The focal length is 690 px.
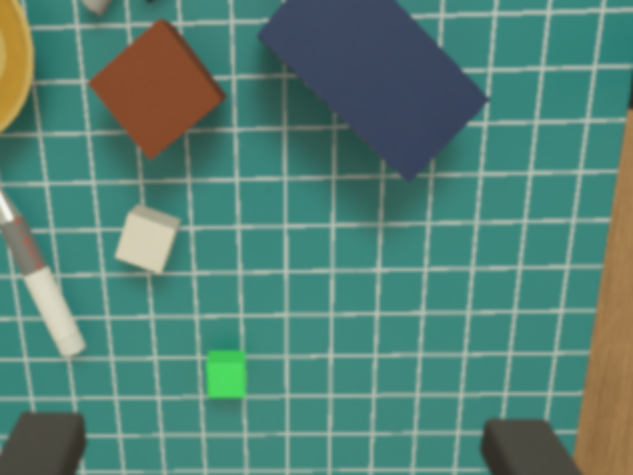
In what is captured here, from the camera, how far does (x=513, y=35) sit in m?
0.43

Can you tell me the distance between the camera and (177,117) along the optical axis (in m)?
0.38

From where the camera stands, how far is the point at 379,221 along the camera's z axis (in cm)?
45.1

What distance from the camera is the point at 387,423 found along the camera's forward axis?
48.5 cm

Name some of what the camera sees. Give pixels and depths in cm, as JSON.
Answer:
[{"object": "marker", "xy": [35, 271], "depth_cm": 42.6}, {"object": "block", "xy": [371, 63], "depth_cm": 36.6}, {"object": "cube", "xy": [147, 237], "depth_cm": 41.3}]

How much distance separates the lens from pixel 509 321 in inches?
18.59
